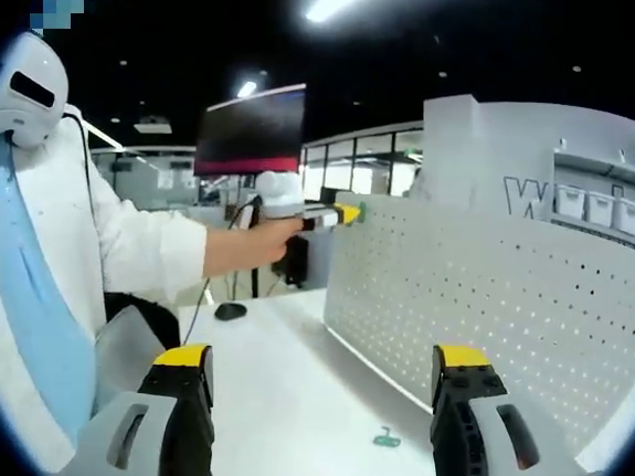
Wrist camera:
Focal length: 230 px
Which is closer to the camera if you compare pixel (274, 84) and pixel (281, 177)?
=> Pixel (281, 177).
Tell me the distance from the viewpoint to pixel (466, 385).
=> 62 mm.
Which one is more distant from the lens: pixel (218, 127) or pixel (399, 168)?
=> Pixel (399, 168).
Give me the direct distance from pixel (361, 370) to pixel (218, 127).
=> 1054 mm.
